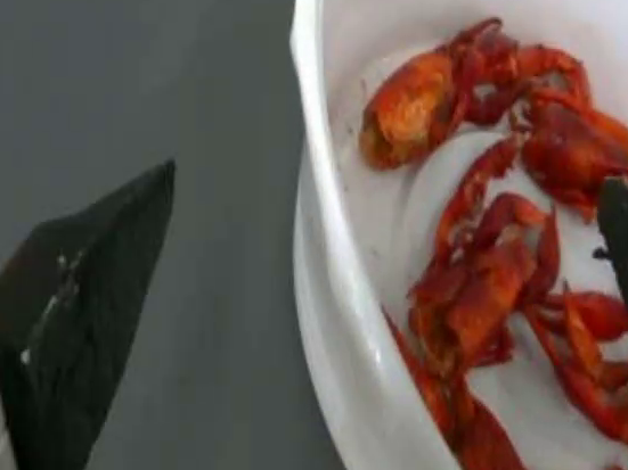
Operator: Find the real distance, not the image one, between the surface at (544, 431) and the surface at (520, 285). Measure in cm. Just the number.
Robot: 4.0
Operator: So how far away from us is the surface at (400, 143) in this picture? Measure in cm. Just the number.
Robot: 21.2
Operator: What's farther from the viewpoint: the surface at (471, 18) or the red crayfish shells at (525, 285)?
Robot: surface at (471, 18)
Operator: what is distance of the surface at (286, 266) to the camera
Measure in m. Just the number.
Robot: 0.214
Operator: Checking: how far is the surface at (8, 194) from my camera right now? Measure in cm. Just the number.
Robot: 19.4
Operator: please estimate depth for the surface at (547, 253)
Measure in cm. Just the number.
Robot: 20.3
